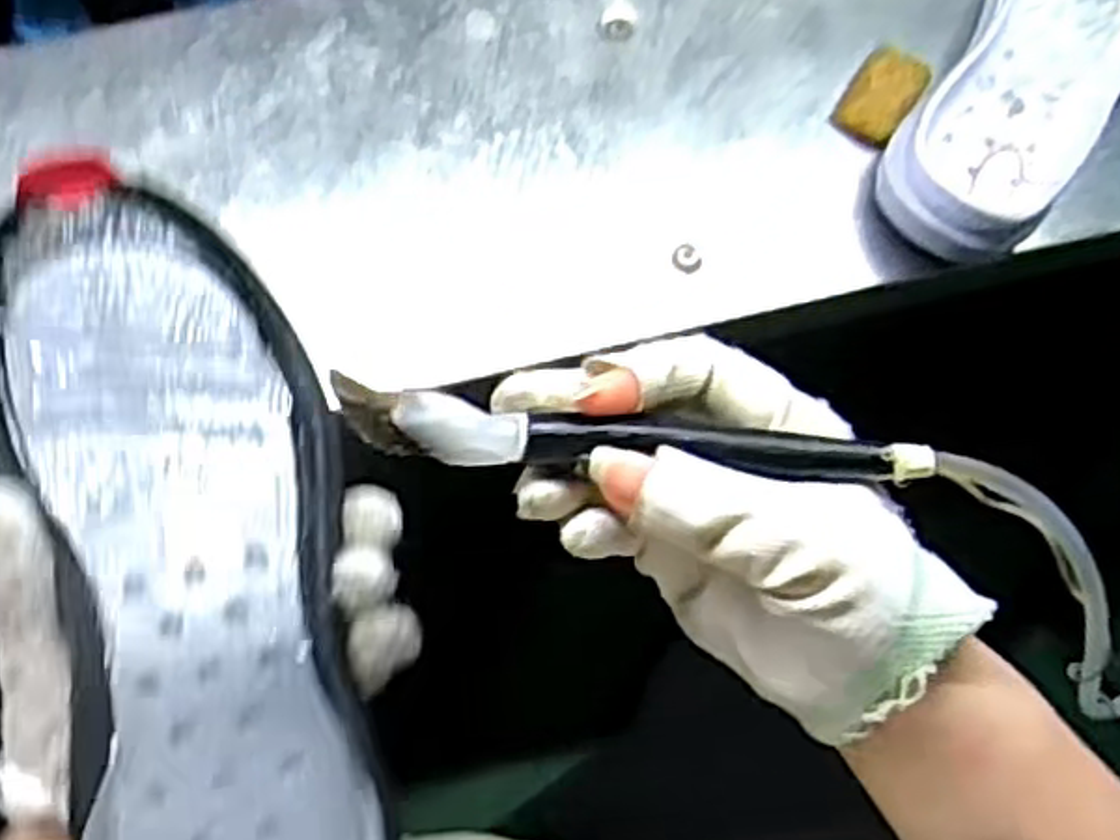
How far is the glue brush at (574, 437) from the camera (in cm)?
30.8
